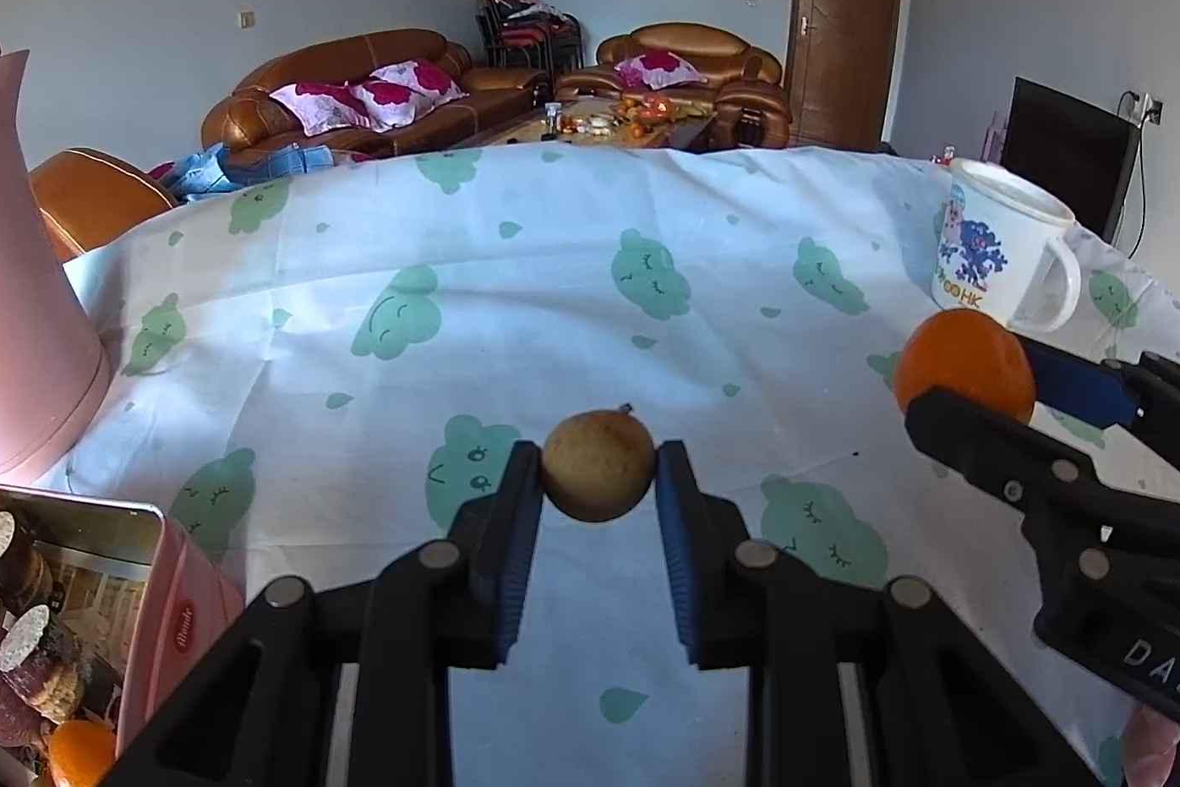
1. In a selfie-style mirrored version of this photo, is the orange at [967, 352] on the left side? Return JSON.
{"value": "yes"}
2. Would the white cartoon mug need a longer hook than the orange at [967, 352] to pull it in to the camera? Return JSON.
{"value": "yes"}
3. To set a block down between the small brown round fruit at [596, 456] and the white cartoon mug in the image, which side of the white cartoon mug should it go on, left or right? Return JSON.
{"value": "left"}
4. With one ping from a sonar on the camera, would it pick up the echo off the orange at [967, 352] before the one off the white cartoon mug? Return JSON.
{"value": "yes"}
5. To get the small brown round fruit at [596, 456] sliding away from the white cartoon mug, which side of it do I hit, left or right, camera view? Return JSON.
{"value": "right"}
